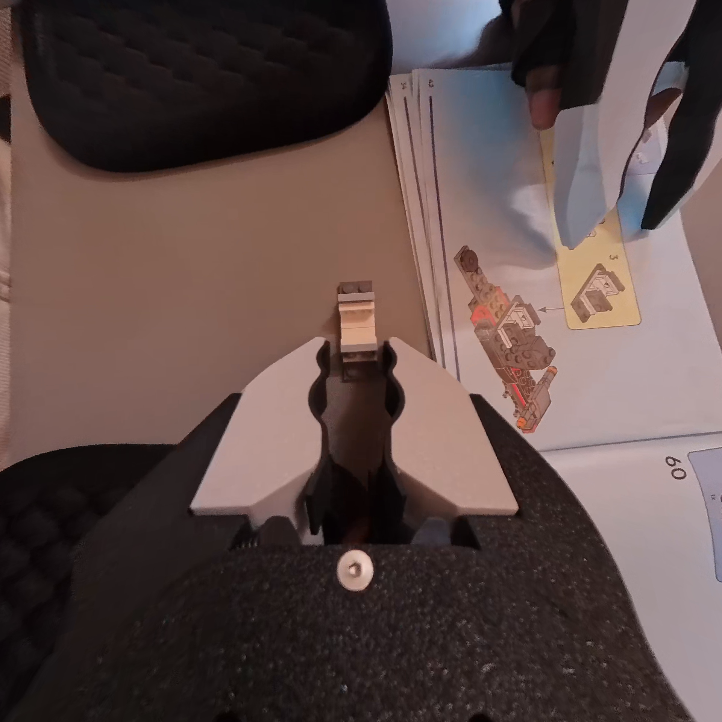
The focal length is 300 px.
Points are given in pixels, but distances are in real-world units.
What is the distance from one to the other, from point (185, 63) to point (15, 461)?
20.5cm

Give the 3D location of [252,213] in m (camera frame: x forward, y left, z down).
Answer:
(0.156, 0.056, -0.076)

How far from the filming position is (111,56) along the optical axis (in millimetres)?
144

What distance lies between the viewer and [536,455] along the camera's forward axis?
0.248ft

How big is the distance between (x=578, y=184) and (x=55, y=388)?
0.817ft

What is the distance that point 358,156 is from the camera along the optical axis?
158 millimetres

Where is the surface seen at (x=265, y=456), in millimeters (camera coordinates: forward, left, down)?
(74, 23, 23)

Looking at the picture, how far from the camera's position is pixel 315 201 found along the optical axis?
0.156 m

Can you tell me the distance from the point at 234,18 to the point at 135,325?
0.156m

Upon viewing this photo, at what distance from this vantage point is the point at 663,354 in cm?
14.2

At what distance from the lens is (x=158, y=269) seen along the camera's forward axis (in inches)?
6.04

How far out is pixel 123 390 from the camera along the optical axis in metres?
0.147

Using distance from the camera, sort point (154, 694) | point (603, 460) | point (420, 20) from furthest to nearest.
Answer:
point (420, 20), point (603, 460), point (154, 694)

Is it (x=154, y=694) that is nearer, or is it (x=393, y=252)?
(x=154, y=694)

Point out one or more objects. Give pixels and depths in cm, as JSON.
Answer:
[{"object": "desk", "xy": [195, 254], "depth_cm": 15.4}, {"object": "dark quilted cushion", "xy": [195, 78], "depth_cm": 14.3}]

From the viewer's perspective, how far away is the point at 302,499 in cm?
7.0

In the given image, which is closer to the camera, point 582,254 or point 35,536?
point 35,536

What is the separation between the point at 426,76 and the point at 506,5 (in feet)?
0.181
